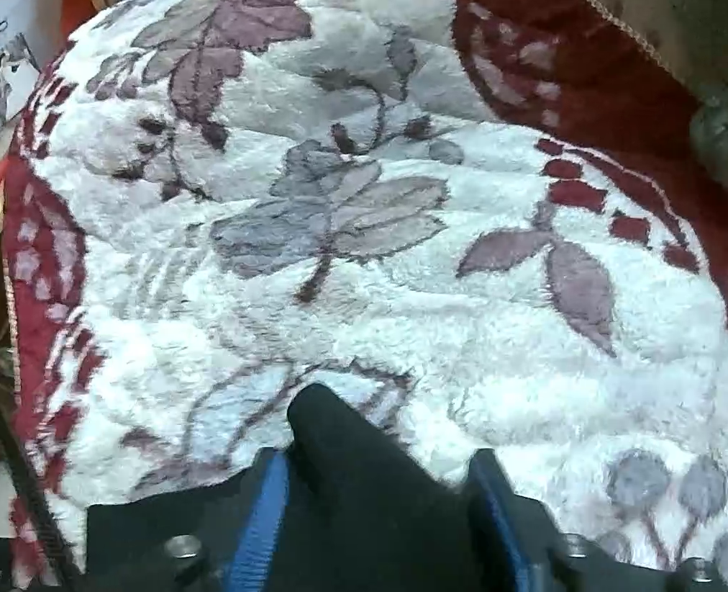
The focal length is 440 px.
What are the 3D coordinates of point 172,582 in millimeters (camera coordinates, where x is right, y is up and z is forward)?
(-35, -50, 61)

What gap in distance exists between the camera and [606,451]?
0.118 meters

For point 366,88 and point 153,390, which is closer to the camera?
point 153,390

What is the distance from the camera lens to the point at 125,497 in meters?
0.149

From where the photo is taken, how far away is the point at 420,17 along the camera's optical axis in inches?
10.31

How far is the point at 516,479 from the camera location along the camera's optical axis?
120 millimetres

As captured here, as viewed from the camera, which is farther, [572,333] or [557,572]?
[572,333]

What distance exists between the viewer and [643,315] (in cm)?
15.3

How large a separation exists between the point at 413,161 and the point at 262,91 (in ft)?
0.361

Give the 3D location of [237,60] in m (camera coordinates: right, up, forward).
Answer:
(-0.085, 0.161, 0.261)

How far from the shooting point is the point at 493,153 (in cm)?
24.7

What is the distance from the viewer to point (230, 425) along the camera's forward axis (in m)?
0.158

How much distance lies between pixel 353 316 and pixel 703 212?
196 mm

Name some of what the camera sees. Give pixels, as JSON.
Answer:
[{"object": "pants", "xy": [357, 528]}]

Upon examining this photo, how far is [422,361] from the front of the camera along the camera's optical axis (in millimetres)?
159

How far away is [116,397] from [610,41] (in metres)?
0.382

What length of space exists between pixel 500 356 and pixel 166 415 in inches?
5.36

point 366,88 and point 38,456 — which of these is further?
point 366,88
